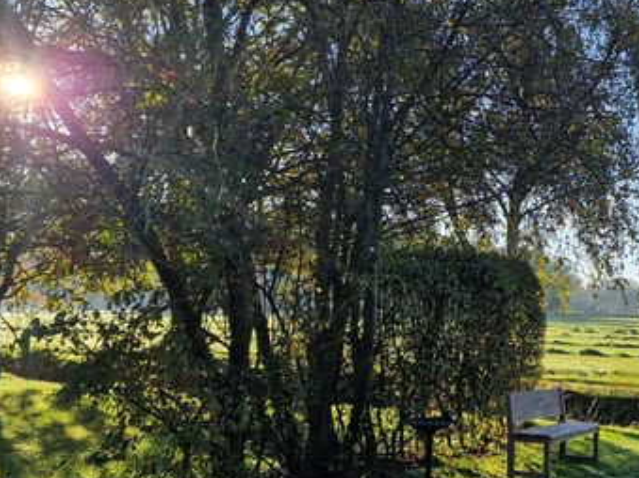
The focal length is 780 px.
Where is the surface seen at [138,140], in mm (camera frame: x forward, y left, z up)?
(5174, 1129, 641)

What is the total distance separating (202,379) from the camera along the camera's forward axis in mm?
6176

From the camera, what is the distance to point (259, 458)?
22.1 ft

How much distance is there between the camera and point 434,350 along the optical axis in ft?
27.6

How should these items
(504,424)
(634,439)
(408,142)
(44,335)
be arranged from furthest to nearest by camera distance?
(634,439), (504,424), (408,142), (44,335)

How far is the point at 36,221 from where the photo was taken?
583cm

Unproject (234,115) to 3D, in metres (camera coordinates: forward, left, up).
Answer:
(5.33, 0.55, 0.84)

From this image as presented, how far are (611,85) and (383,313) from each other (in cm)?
328

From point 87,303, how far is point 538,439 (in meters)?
4.72

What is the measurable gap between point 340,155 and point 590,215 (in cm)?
410

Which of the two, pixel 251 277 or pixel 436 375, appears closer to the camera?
pixel 251 277

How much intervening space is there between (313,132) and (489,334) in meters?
4.00

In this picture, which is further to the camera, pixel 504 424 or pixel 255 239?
pixel 504 424

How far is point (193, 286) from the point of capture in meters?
6.10

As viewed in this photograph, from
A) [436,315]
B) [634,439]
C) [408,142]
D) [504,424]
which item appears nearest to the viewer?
[408,142]

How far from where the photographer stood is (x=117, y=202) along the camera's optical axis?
17.4 ft

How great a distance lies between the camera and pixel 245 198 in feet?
18.0

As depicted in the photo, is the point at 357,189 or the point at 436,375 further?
the point at 436,375

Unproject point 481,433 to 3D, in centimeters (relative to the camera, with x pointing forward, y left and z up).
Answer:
(968, -204, -243)

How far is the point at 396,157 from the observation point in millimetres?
6834

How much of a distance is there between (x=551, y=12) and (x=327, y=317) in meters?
3.29

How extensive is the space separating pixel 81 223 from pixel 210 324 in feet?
4.82

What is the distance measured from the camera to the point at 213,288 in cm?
615
